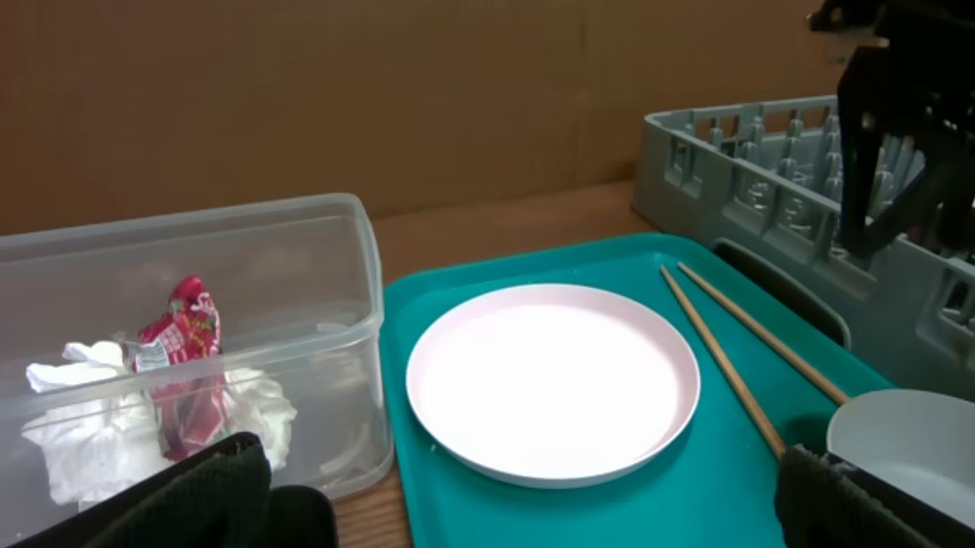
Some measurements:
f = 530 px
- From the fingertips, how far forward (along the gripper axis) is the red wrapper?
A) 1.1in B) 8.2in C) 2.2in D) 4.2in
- B
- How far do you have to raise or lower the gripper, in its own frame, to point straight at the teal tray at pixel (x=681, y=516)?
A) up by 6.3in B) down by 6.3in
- B
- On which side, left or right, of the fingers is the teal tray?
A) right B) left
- A
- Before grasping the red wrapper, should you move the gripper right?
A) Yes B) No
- B
